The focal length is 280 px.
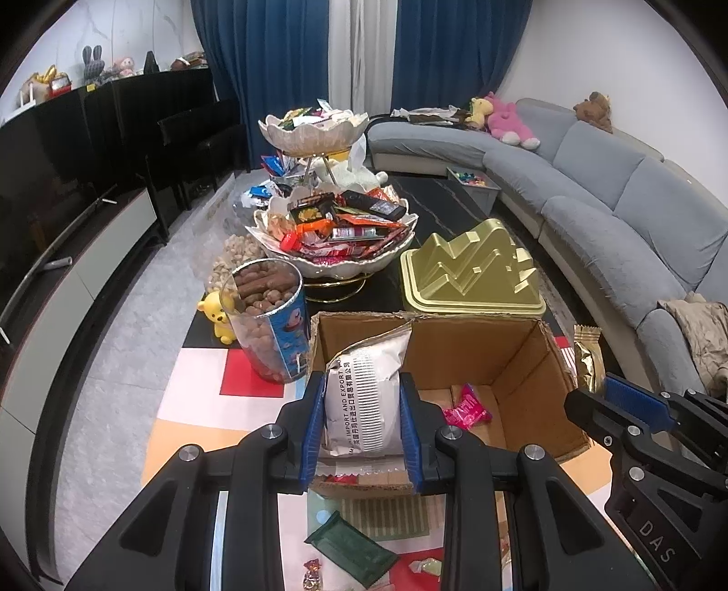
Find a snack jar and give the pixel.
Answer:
(271, 318)

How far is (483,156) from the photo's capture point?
1503 mm

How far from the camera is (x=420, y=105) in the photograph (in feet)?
6.451

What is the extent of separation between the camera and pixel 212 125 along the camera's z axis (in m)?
1.509

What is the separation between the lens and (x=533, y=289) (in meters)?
0.331

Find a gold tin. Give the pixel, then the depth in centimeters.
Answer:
(473, 272), 31.8 centimeters

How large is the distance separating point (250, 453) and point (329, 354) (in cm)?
21.9

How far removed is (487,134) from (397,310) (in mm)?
2104

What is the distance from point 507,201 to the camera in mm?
1374

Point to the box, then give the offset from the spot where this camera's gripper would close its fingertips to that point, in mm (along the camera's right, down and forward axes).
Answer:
(455,351), offset (102, 11, 158)

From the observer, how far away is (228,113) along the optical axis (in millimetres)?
1698

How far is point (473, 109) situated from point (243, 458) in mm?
2677

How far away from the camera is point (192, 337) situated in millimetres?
414

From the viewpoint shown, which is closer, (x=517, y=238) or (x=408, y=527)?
(x=408, y=527)

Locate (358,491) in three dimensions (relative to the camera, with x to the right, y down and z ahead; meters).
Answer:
(-0.001, 0.124, 0.162)

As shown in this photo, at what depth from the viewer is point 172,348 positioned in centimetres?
87.9

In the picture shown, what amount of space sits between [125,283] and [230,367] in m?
1.297

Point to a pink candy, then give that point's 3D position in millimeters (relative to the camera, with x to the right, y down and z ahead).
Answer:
[467, 404], at (124, 112, 297)

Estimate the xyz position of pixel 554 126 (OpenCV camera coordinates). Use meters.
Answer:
(1.478, -1.391, 1.397)

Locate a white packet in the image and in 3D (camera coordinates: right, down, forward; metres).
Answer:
(364,399), at (0.001, 0.033, 0.098)

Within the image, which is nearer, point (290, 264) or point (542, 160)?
point (290, 264)

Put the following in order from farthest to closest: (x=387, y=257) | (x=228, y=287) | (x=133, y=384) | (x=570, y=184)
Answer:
1. (x=570, y=184)
2. (x=133, y=384)
3. (x=387, y=257)
4. (x=228, y=287)
